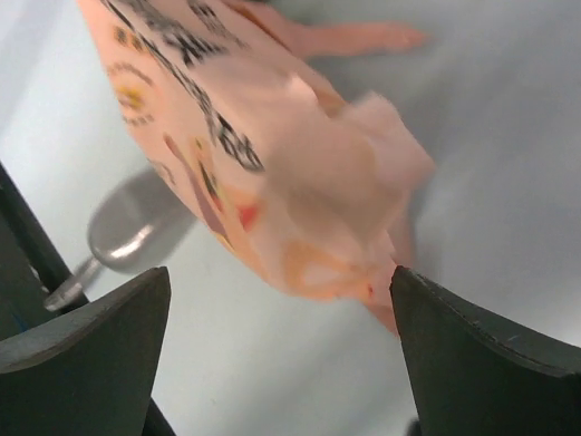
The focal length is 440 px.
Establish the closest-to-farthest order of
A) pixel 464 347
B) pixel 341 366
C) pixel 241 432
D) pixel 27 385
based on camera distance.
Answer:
1. pixel 27 385
2. pixel 464 347
3. pixel 341 366
4. pixel 241 432

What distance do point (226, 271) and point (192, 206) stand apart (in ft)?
0.297

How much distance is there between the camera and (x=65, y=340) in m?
0.084

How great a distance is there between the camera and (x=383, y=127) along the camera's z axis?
0.144m

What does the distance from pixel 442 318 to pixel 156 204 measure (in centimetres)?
31.8

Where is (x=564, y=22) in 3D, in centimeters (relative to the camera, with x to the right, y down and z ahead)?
(17.0, -12.1, 27.3)

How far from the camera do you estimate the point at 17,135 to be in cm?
52.1

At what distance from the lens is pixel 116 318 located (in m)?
0.102

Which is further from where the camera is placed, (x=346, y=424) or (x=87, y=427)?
(x=346, y=424)

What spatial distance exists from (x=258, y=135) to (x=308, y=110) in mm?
20

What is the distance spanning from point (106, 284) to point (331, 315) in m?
0.245

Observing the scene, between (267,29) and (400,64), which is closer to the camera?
(267,29)

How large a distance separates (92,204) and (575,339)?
436mm

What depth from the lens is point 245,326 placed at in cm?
36.2

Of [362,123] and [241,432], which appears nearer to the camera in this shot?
[362,123]

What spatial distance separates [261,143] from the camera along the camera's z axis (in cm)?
15.9

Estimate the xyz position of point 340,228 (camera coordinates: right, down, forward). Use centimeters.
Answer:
(1.8, 0.4, 15.5)

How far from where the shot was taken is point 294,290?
0.703 feet

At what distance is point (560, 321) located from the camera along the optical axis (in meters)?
0.264

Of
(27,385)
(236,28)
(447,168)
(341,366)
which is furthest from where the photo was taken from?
(341,366)

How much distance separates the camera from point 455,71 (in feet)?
0.985

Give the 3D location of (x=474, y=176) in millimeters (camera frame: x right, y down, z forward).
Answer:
(122, -27, 291)
